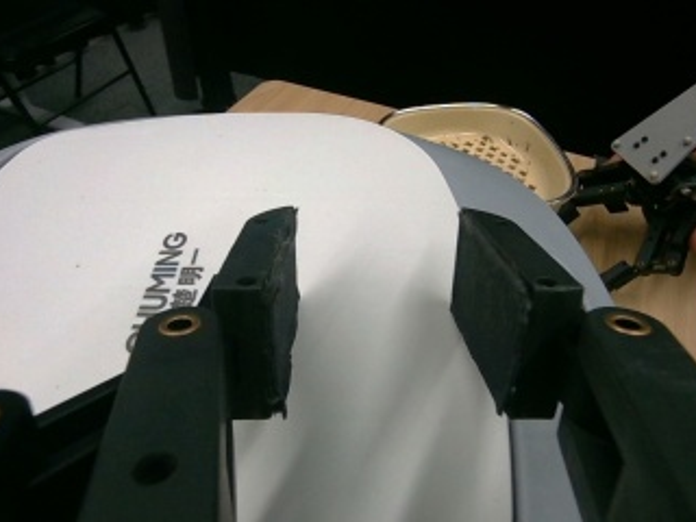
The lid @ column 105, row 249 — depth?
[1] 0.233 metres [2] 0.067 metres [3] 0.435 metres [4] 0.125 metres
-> 4
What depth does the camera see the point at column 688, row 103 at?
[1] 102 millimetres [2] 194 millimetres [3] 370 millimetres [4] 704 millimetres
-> 3
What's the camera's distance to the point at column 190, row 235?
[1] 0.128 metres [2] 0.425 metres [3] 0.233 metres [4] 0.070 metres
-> 1
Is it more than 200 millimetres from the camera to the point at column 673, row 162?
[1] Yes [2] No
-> 1
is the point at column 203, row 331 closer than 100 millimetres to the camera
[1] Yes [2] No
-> 1
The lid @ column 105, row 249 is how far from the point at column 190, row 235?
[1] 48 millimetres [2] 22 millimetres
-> 2
